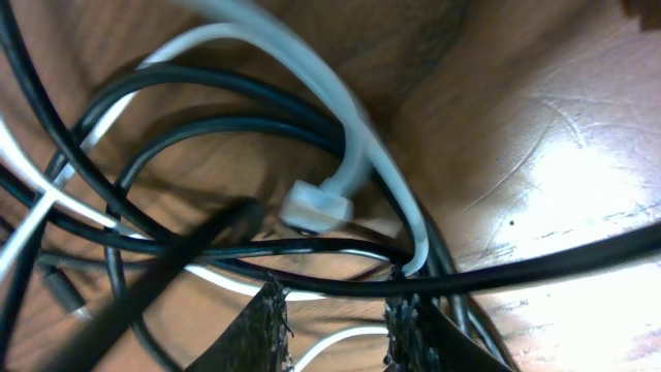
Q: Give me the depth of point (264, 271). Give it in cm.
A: roughly 10.8 cm
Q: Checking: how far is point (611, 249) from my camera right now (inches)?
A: roughly 3.0 in
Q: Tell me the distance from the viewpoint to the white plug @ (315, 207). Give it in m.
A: roughly 0.089 m
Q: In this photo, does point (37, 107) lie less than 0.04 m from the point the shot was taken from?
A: no
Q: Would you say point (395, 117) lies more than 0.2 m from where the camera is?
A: no
